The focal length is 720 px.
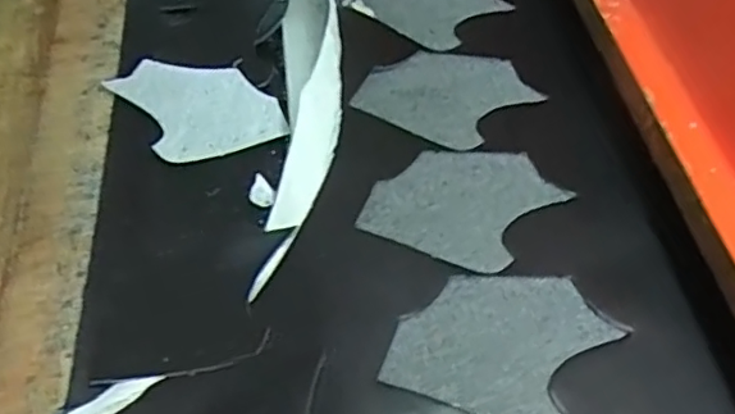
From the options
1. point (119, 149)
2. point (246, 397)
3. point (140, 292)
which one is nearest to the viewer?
point (246, 397)

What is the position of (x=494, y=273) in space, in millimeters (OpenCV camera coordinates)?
(84, 44, 472)

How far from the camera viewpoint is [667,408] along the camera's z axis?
41.8 centimetres

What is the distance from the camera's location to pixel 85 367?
0.434m

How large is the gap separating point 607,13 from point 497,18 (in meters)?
0.115

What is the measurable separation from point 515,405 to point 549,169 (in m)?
0.185

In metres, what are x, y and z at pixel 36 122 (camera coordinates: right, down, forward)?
(-0.243, -0.062, 0.533)

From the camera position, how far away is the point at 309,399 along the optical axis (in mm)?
410

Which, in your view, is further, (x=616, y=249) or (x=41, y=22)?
(x=41, y=22)

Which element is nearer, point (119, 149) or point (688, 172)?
point (688, 172)

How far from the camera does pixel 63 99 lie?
551 mm

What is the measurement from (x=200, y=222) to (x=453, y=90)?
22.0 cm

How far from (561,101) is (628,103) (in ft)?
0.211

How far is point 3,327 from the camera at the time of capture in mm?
443

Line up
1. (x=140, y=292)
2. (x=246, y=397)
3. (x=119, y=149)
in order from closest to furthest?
1. (x=246, y=397)
2. (x=140, y=292)
3. (x=119, y=149)

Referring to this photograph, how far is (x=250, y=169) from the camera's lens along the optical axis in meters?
0.550

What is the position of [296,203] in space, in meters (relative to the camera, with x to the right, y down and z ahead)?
(-0.049, -0.003, 0.492)

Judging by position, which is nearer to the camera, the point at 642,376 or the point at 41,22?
the point at 642,376

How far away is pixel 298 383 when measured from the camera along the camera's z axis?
1.372 feet

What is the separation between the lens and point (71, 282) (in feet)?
1.542

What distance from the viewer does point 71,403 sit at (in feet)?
1.380

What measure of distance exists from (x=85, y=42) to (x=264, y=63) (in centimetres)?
14.4

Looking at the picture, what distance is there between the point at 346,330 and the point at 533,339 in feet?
0.380
